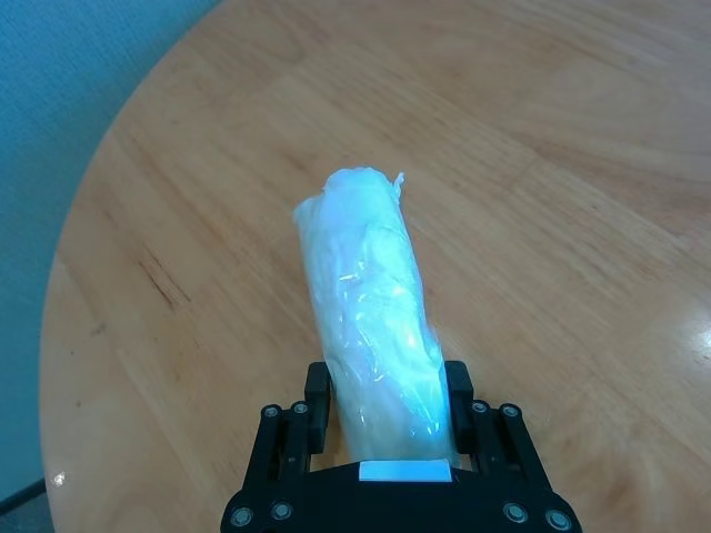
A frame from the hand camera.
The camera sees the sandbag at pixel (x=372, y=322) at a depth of 16.0 cm.
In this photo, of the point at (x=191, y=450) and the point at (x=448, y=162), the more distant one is the point at (x=448, y=162).
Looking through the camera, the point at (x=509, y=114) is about 24.2 cm away.
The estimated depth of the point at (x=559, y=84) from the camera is 24.6 cm.
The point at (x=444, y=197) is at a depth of 22.6 cm.
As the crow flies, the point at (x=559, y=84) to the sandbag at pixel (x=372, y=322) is 18.8 cm.
